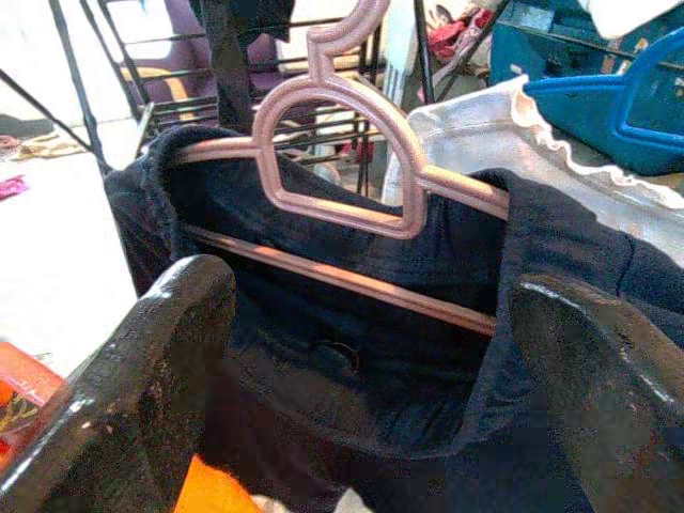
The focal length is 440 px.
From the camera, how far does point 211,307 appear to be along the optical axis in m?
0.087

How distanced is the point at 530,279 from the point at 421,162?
0.102 meters

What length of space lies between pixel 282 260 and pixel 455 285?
3.71 inches

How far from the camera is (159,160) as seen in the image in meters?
0.231

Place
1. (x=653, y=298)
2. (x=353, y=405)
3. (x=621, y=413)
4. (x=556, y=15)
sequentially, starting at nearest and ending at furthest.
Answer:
1. (x=621, y=413)
2. (x=653, y=298)
3. (x=353, y=405)
4. (x=556, y=15)

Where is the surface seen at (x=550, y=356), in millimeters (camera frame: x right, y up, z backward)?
(42, -21, -89)

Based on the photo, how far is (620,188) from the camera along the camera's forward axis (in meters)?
0.278

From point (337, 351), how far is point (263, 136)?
12.6 cm

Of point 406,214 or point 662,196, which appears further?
point 662,196

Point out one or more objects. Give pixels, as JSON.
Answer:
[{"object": "pink hanger", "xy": [353, 160]}]

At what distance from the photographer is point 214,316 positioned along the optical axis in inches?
3.49

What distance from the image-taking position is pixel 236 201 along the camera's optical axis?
0.811ft

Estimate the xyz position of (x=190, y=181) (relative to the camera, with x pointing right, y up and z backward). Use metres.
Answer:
(-0.091, 0.043, -0.251)

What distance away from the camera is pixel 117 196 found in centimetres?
25.5

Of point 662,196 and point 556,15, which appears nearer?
point 662,196

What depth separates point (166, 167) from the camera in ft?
0.790

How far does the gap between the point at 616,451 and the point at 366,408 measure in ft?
0.586

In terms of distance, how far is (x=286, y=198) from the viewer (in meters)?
0.221
